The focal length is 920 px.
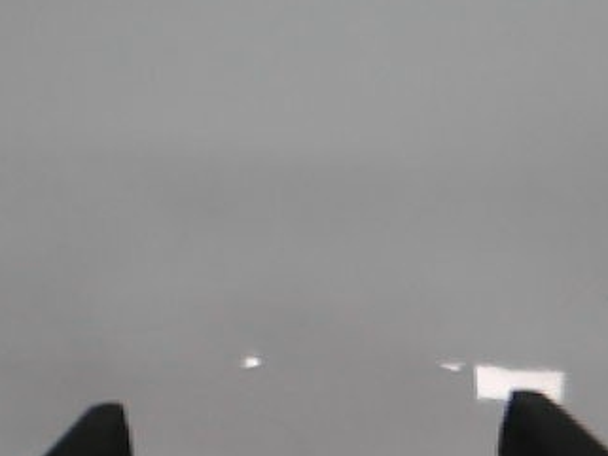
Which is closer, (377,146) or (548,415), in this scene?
(548,415)

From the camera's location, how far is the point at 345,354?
0.31 m

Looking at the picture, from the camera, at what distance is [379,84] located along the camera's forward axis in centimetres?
31.5

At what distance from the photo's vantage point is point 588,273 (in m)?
0.31

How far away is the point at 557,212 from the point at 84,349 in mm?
166

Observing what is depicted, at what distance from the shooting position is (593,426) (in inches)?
12.07

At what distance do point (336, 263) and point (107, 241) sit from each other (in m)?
0.08

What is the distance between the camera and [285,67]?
0.32 metres

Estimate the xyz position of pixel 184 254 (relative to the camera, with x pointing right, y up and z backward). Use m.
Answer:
(-0.041, -0.009, -0.316)

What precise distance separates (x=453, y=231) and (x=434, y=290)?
0.02 meters

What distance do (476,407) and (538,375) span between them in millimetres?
23

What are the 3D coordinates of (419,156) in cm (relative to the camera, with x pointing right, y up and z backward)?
(3.9, 2.4, -31.4)

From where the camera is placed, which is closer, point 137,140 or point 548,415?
point 548,415

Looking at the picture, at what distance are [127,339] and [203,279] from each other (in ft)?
0.11

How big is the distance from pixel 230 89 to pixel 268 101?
1.4 centimetres

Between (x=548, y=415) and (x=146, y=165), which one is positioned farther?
(x=146, y=165)

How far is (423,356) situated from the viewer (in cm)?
31.0

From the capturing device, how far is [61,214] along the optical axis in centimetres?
31.9

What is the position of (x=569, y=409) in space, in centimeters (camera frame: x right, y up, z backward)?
(8.8, -6.0, -30.7)

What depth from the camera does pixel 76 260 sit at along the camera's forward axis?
0.32 m

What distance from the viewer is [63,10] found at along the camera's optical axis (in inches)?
12.67
